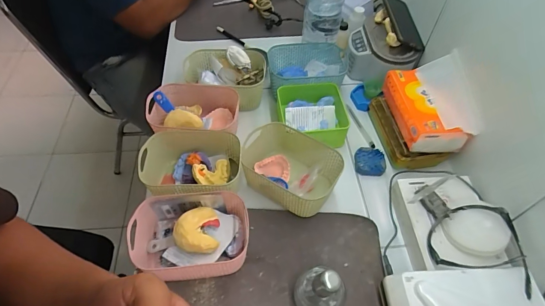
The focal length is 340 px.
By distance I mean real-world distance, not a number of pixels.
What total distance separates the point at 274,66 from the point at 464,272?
576 millimetres

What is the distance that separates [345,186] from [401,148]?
0.443ft

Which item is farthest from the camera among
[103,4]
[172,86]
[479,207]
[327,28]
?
[103,4]

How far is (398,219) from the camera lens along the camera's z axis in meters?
0.591

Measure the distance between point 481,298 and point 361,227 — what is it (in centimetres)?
19.6

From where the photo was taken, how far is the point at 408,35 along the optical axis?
2.522ft

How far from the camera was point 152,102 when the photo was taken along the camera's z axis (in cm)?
66.4

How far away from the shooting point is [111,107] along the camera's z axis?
119.2 cm

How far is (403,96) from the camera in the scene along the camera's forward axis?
2.101 feet

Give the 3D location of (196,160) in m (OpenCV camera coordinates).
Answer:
(-0.141, 0.015, 0.624)

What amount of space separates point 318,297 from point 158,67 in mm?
891

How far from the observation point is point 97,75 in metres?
1.111

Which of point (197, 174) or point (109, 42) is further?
point (109, 42)

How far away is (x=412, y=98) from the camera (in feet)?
2.077

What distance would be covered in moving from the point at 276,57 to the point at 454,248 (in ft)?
1.758

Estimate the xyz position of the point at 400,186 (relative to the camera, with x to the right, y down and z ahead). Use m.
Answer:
(0.226, 0.060, 0.594)

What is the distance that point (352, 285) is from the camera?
532 millimetres

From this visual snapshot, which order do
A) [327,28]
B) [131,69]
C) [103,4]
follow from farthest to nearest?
1. [131,69]
2. [103,4]
3. [327,28]

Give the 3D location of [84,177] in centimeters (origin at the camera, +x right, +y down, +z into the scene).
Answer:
(-93.0, 12.2, 166.5)

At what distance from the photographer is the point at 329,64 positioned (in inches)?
31.71

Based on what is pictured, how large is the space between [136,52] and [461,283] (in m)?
1.030

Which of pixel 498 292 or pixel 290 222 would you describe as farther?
pixel 290 222
